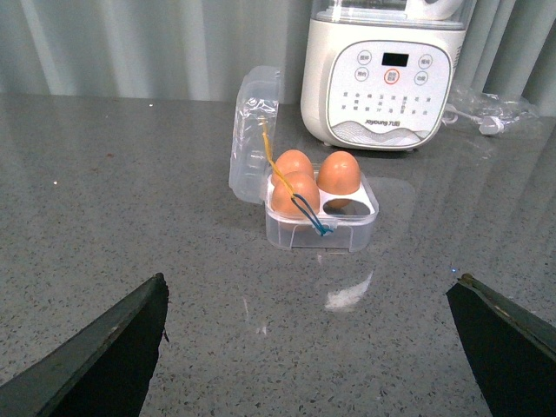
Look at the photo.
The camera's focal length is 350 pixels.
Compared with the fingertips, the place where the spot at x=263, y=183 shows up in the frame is higher.
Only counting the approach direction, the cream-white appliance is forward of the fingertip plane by 37.5 centimeters.
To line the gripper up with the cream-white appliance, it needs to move 11.7 centimeters right.
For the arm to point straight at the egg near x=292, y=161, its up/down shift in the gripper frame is 5.1 centimeters down.
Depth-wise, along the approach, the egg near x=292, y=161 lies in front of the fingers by 22.9 centimeters.
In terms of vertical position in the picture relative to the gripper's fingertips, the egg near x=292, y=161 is further up.
